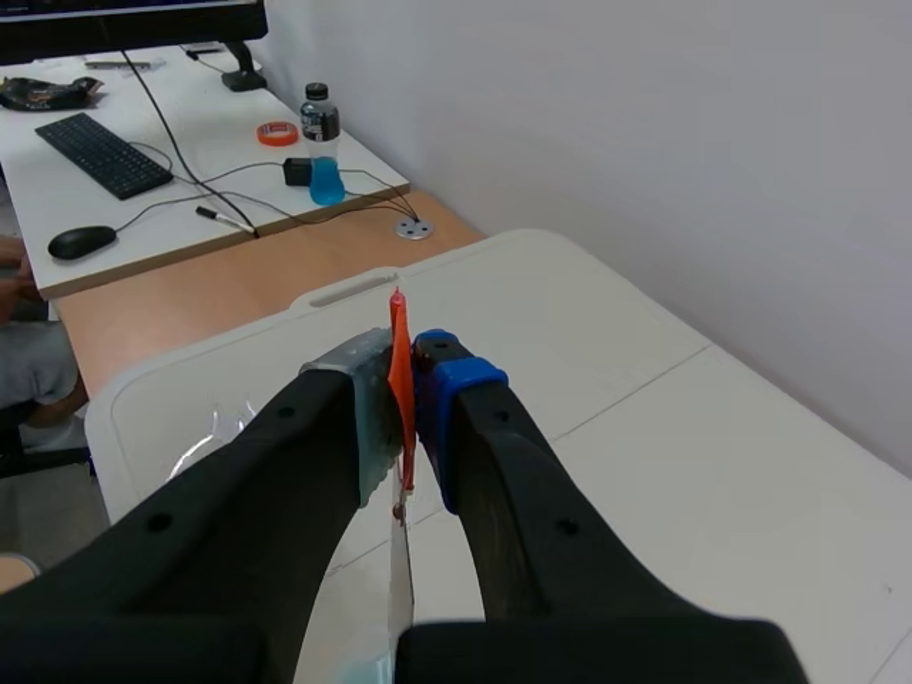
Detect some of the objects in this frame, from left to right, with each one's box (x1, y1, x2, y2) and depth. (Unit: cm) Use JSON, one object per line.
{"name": "black plastic bag", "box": [0, 77, 103, 111], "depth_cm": 131.2}
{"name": "black keyboard", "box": [36, 114, 174, 200], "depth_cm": 110.7}
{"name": "black computer mouse", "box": [47, 225, 117, 261], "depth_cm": 92.1}
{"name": "clear plastic bag", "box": [168, 400, 256, 480], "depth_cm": 46.4}
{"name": "black power adapter", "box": [282, 158, 312, 187], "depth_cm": 111.2}
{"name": "blue drink bottle", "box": [301, 83, 345, 205], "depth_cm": 99.0}

